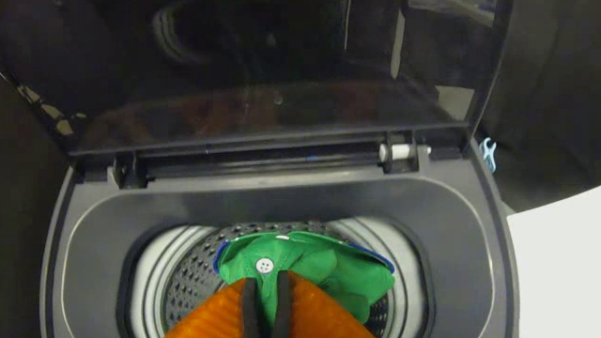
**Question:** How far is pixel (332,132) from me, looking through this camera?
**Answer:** Roughly 11.3 in.

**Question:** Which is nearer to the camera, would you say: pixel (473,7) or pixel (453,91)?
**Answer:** Pixel (473,7).

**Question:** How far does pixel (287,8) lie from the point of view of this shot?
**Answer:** Roughly 7.4 in.

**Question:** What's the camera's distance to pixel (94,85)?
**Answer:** Roughly 8.4 in.

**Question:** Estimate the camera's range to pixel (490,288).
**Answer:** Roughly 7.4 in.

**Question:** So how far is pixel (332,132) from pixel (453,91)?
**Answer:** Roughly 5.2 in.

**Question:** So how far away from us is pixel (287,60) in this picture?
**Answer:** Roughly 8.8 in.

